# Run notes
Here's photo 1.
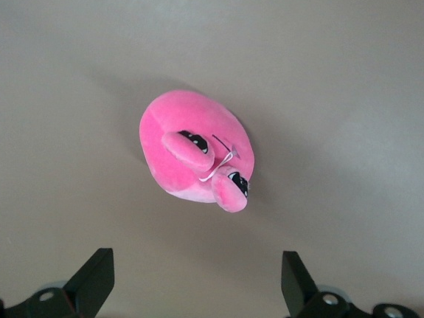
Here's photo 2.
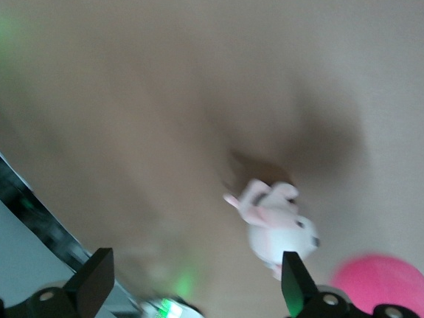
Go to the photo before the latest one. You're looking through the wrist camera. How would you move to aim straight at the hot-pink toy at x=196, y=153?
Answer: 0.4 inches left; 2.3 inches up
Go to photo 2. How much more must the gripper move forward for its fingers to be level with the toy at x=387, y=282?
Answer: 3.4 inches
